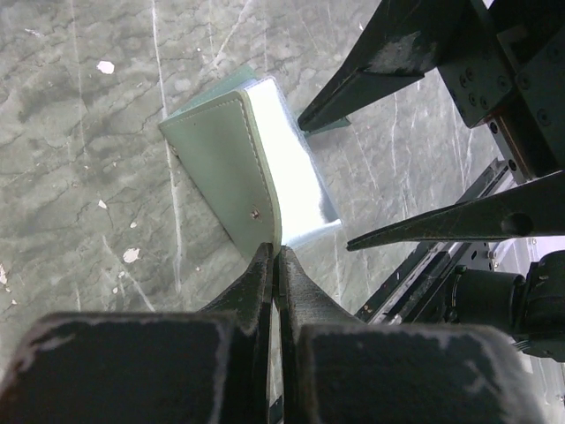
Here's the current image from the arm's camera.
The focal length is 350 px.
point (249, 147) z distance from camera	5in
closest to lens, point (289, 276) or point (456, 333)	point (456, 333)
depth to point (47, 207)	6in
viewer distance to point (448, 246)	16in
additional distance point (517, 319) beyond point (33, 398)	11in
